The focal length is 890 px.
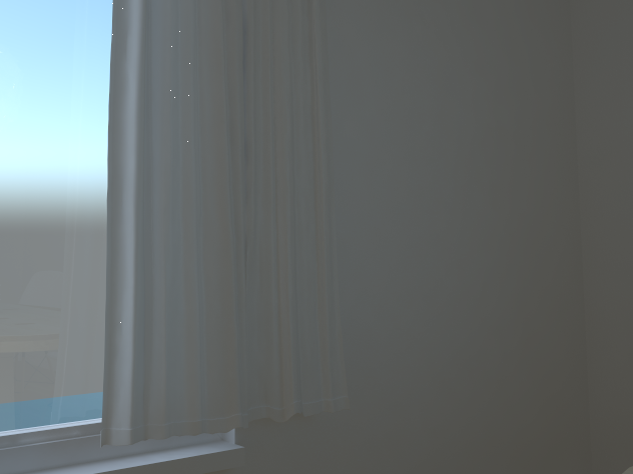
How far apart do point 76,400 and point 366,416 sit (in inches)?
37.8

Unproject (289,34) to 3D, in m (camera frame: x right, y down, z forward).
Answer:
(-0.08, -0.61, 2.62)

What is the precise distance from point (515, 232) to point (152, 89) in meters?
1.63

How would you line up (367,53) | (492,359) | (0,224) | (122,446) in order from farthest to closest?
1. (492,359)
2. (367,53)
3. (122,446)
4. (0,224)

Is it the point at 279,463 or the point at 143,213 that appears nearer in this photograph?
the point at 143,213

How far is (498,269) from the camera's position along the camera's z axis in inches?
131

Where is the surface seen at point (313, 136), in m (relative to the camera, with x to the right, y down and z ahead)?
(-0.01, -0.31, 2.70)

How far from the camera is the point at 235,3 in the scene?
2.46 meters

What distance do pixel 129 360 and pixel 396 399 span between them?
41.5 inches

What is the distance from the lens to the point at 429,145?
10.2ft

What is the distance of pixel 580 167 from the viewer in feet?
12.0

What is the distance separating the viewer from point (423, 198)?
122 inches

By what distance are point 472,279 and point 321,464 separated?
888 millimetres

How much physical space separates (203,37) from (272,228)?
1.90 feet

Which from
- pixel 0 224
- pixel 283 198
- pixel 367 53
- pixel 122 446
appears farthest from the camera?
pixel 367 53

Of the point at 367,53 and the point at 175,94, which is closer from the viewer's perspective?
the point at 175,94

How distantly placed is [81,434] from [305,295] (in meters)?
0.73

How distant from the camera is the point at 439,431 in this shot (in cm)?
312

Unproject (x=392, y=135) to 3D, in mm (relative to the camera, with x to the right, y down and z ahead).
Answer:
(255, -343, 2993)

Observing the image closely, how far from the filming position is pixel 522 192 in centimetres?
344

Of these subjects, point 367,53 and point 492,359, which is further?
point 492,359

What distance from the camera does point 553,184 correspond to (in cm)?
357

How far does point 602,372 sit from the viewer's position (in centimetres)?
363
